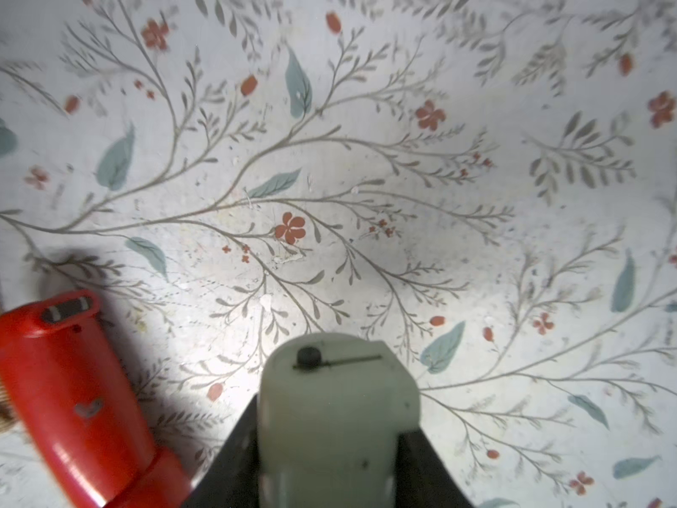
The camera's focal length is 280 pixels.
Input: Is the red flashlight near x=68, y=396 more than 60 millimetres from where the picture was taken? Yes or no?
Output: yes
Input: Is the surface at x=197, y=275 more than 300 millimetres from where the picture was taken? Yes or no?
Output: no
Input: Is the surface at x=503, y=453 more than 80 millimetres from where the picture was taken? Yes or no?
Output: yes
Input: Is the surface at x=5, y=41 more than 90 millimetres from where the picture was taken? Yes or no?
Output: yes
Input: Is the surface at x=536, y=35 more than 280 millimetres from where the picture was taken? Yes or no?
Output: no
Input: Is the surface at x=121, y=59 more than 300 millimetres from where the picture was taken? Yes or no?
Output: no
